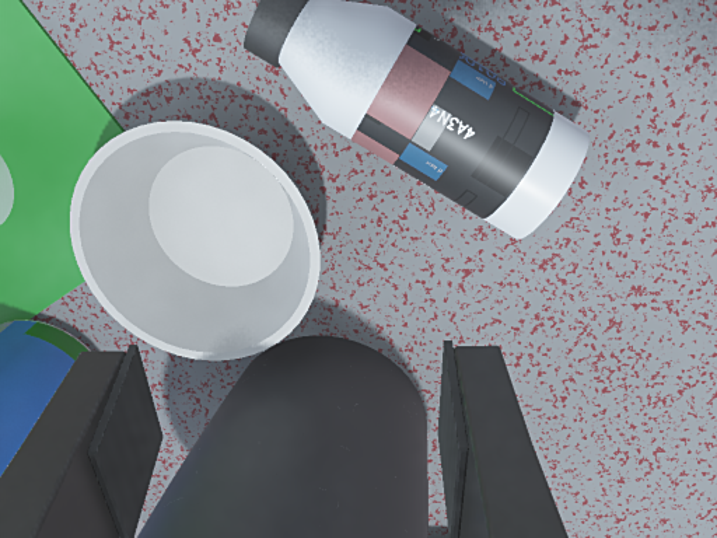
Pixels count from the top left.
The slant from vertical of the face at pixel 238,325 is 23 degrees.
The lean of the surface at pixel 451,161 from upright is 75 degrees.
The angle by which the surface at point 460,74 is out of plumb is 35 degrees.
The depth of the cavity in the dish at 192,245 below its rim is 0.03 m.
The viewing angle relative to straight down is 26 degrees.
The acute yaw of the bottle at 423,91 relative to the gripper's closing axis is 31 degrees.
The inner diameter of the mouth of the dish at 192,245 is 0.09 m.
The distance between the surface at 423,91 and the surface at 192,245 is 0.14 m.
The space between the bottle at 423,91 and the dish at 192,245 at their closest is 0.02 m.
